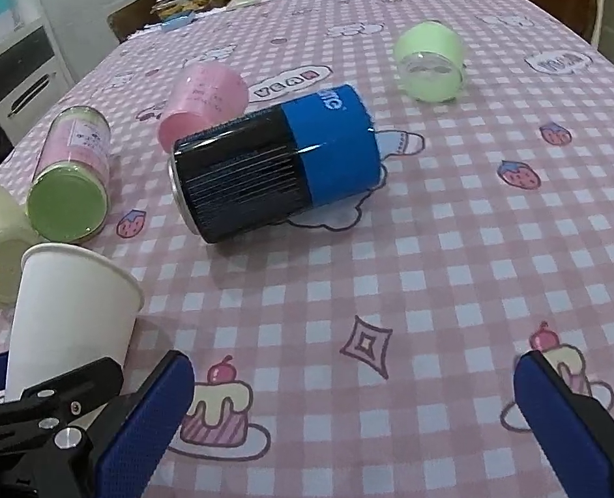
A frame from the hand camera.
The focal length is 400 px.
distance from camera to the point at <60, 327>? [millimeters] approx. 152 millimeters
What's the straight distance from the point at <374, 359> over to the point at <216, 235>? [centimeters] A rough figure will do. approx. 11 centimeters
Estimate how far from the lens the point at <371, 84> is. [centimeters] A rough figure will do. approx. 36 centimeters
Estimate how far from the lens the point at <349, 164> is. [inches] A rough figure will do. approx. 8 inches
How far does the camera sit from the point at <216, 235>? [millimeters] approx. 222 millimeters
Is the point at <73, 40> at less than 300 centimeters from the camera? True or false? true
